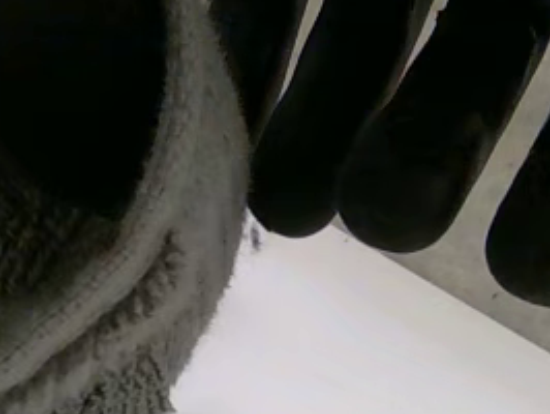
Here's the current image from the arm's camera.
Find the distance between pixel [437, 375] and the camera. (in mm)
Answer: 462 mm.
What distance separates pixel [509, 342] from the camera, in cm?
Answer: 62.7 cm.
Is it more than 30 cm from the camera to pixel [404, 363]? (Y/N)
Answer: Y.
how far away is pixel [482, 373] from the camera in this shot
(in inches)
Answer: 20.1 in.
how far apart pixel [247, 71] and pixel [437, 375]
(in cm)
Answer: 35.4 cm.
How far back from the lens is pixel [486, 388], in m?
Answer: 0.486 m.
